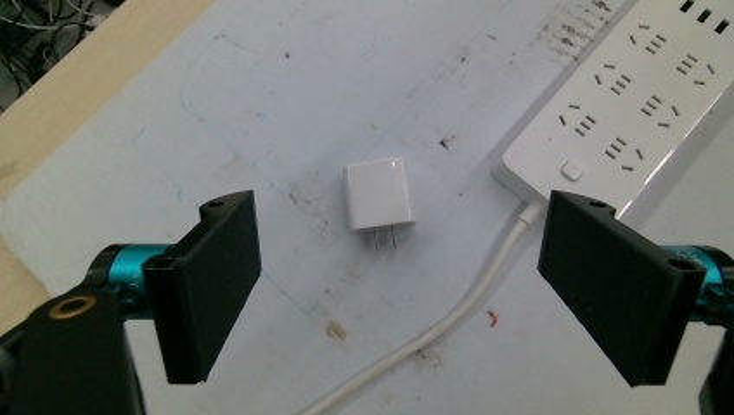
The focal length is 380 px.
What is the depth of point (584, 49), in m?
0.305
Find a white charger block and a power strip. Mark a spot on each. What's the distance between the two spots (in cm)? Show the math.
White charger block: at (378, 189), depth ≈ 26.7 cm
Power strip: at (608, 139), depth ≈ 25.9 cm
Offset in the image plane ≈ 16.4 cm
Depth offset = 26.7 − 25.9 = 0.8 cm
Distance = √(offset in the image plane² + depth offset²) = √(16.4² + 0.8²) = 16.4 cm
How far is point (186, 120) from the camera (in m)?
0.318
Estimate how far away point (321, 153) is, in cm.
30.3
